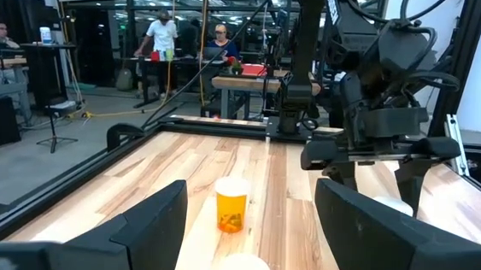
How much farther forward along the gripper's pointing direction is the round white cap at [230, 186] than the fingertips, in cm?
Approx. 23.8 cm.
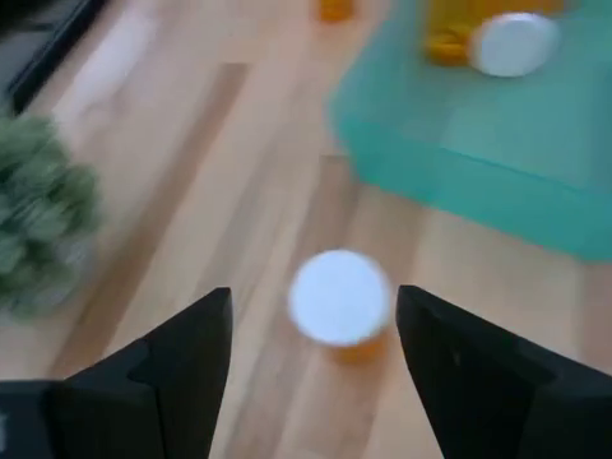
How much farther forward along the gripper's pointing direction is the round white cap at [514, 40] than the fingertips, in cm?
Approx. 21.8 cm.
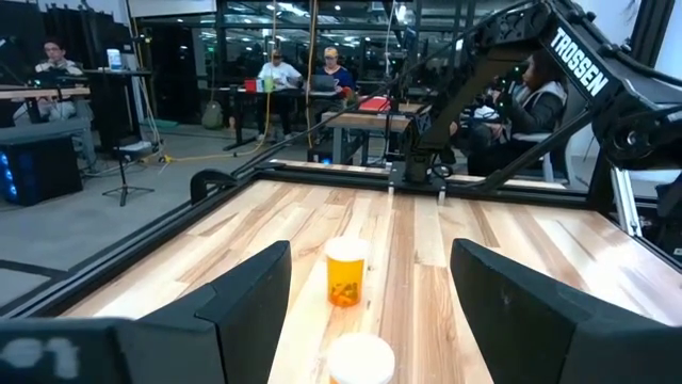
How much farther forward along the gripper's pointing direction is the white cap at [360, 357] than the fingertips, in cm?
Approx. 8.3 cm.
